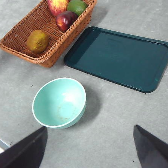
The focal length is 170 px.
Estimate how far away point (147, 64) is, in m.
0.426
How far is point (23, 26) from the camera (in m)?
0.543
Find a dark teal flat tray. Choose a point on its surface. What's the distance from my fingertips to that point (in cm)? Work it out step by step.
Where the fingertips would meet: at (91, 130), depth ≈ 12.3 cm
Dark teal flat tray: at (119, 56), depth ≈ 45.7 cm
Ahead = object depth − fingertip depth = 45.7 − 12.3 = 33.4 cm
Right of the fingertips ≈ 7.7 cm
Down from the fingertips ≈ -11.9 cm
Distance = √(ahead² + right² + down²) = √(33.4² + 7.7² + (-11.9)²) = 36.3 cm
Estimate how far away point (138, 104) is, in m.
0.380
